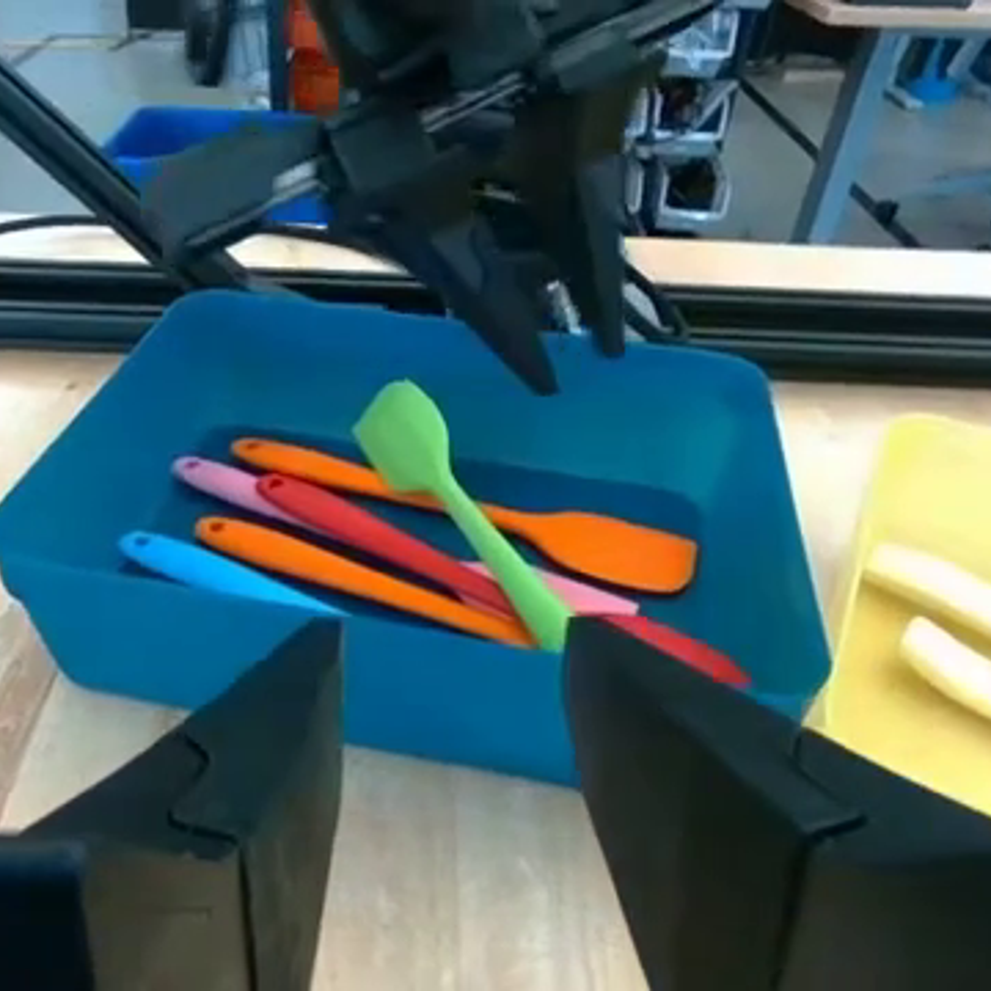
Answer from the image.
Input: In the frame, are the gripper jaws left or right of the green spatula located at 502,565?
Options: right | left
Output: left
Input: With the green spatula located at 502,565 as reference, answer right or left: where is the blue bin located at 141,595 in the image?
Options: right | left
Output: left
